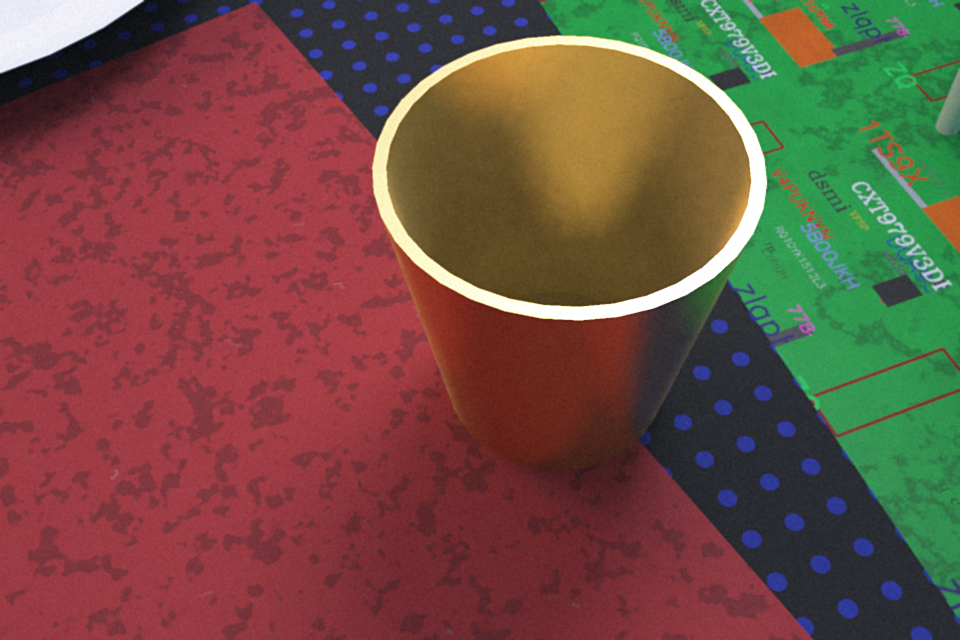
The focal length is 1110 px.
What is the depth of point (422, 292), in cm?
24.3
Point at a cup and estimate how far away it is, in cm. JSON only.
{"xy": [565, 224], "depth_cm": 31.1}
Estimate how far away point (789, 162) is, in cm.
136.1
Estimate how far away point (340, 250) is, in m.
0.35
